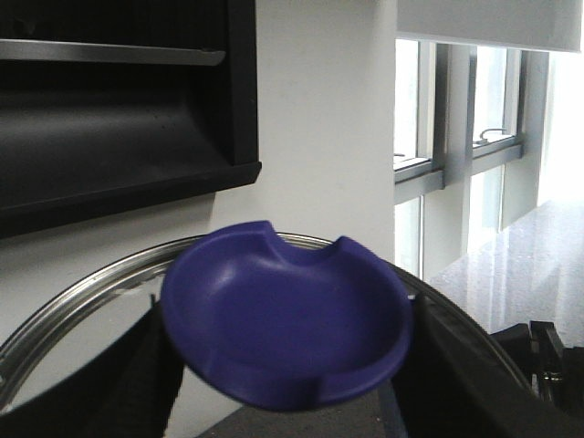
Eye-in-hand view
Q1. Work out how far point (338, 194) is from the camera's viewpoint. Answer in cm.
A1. around 68cm

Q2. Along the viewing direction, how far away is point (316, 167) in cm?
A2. around 63cm

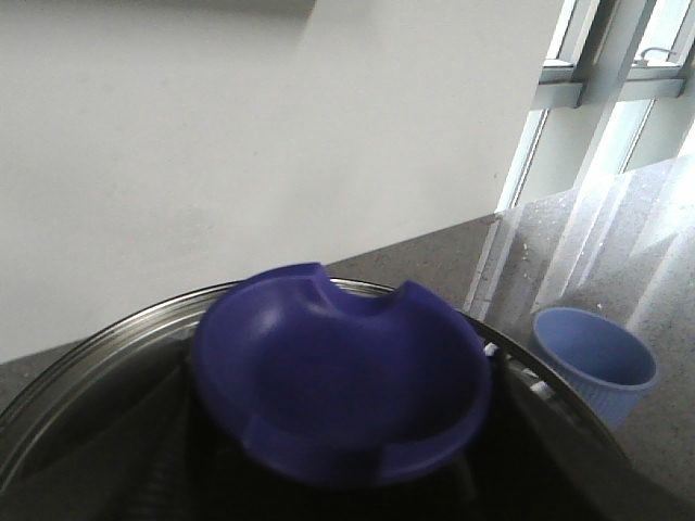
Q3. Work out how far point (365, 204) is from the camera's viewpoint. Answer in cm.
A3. around 59cm

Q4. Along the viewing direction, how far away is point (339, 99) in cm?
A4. around 49cm

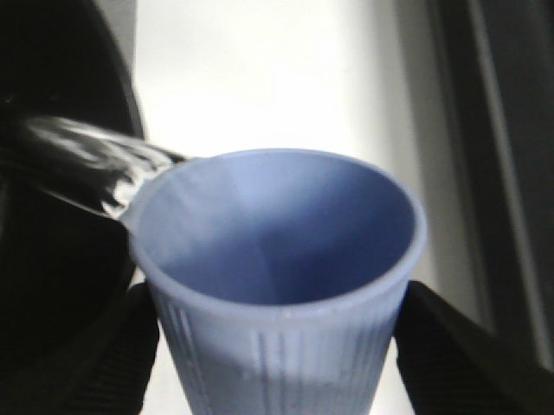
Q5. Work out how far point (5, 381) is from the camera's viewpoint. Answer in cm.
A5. around 7cm

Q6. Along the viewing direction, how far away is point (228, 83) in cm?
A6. around 43cm

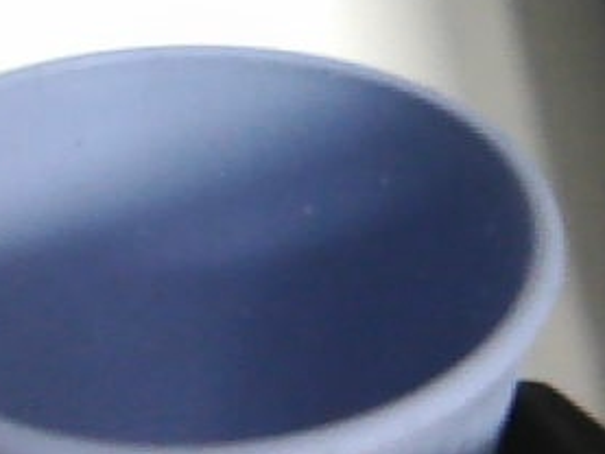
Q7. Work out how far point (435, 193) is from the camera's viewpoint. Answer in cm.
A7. around 13cm

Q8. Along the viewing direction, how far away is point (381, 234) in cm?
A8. around 14cm

